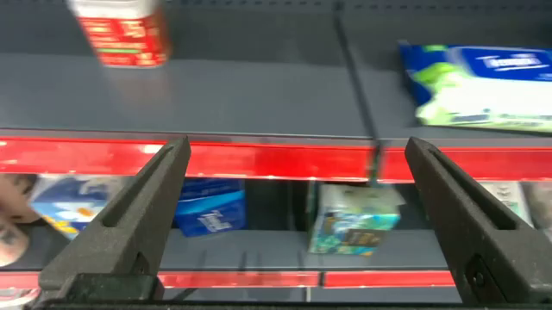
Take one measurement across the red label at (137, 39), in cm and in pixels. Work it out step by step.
Real span ≈ 8.1 cm
Opposite edges: (92, 44), (166, 36)
Span in pixels = √((166 - 92)² + (44 - 36)²) = 74 px
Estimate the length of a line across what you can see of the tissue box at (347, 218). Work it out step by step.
Real span ≈ 13.1 cm
Opposite edges: (316, 217), (396, 221)
Span in pixels = √((396 - 316)² + (221 - 217)²) = 80 px
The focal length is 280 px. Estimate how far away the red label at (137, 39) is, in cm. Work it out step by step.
Distance = focal length · real span / span in pixels = 280 · 8.1 / 74 = 30.6 cm
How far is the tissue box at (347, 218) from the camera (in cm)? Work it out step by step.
Distance = focal length · real span / span in pixels = 280 · 13.1 / 80 = 45.9 cm
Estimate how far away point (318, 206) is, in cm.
48.0
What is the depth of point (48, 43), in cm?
36.1
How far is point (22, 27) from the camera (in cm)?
38.6
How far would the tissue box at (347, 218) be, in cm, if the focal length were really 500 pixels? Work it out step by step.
Distance = focal length · real span / span in pixels = 500 · 13.1 / 80 = 81.9 cm
